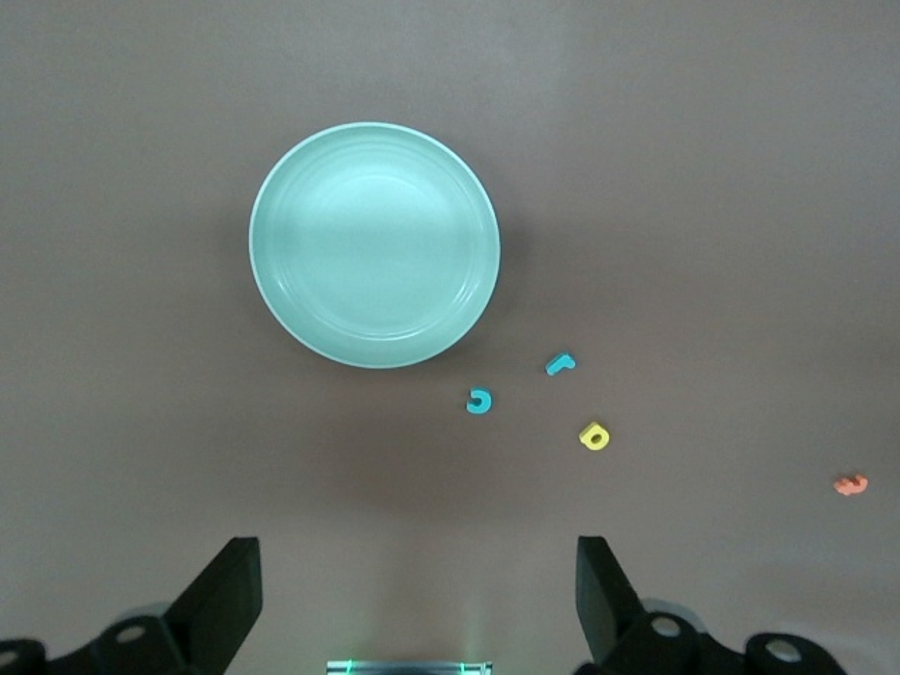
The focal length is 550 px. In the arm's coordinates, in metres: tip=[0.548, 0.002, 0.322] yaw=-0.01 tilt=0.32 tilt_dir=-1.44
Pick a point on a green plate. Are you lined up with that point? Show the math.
Green plate: at (376, 238)
Where the gripper would land: (422, 267)
Gap right in the picture ≈ -0.037 m
Gap up in the picture ≈ 0.026 m
Picture right, in the arm's axes = (cos(yaw), sin(yaw)) = (cos(-0.01), sin(-0.01)) = (1.000, -0.010)
Picture up, in the arm's axes = (-sin(yaw), cos(yaw)) = (0.010, 1.000)
Move = gap right * picture right + gap up * picture up = -0.037 * (1.000, -0.010) + 0.026 * (0.010, 1.000) = (-0.037, 0.026) m
Goal = tip + move = (0.548, 0.002) + (-0.037, 0.026) = (0.511, 0.028) m
Distance to move = sqrt((-0.037)^2 + 0.026^2) = 0.045 m
Lined up (within 0.02 m)? 0.045 >= 0.02, so no
